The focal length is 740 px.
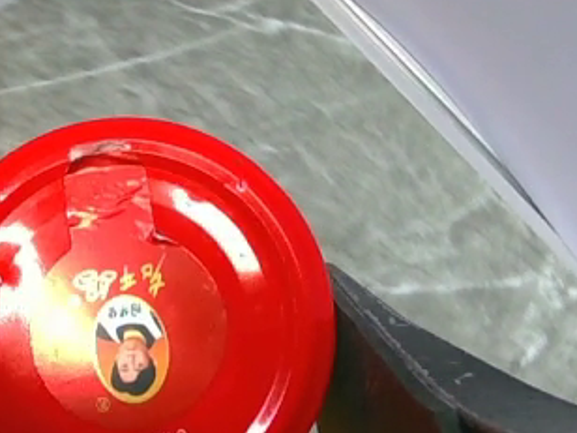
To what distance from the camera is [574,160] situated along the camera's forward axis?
0.552 meters

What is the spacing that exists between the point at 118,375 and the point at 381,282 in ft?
1.462

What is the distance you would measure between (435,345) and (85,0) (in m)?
0.486

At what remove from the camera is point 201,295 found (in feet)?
0.361

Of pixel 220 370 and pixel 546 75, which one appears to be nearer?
pixel 220 370

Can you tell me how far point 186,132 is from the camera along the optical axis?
11.5 centimetres

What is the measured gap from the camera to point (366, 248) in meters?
0.546

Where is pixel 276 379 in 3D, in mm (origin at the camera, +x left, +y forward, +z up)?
(2, 111, -24)

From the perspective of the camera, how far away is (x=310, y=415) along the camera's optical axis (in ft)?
0.377

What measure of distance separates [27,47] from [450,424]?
1.593ft

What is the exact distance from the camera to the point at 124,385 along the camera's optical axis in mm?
107

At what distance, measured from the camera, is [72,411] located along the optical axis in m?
0.105

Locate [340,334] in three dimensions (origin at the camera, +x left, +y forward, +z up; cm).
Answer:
(-0.8, 12.1, -1.9)

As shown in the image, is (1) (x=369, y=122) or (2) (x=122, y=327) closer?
(2) (x=122, y=327)

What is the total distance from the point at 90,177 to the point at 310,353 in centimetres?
4.3

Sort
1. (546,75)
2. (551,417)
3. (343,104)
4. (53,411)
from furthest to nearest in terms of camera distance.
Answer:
1. (343,104)
2. (546,75)
3. (53,411)
4. (551,417)

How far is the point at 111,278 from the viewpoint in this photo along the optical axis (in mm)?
108
